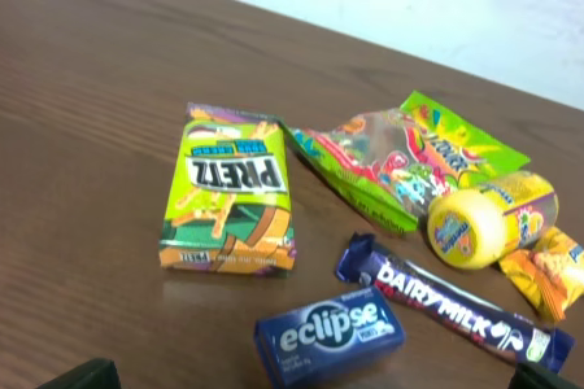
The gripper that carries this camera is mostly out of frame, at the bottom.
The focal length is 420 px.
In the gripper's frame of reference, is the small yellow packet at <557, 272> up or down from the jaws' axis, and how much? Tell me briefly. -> The gripper should go 2.8 inches down.
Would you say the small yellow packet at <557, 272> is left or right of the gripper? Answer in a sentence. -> Relative to the end effector, the small yellow packet at <557, 272> falls on the right.
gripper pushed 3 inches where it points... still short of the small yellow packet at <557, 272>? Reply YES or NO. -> YES
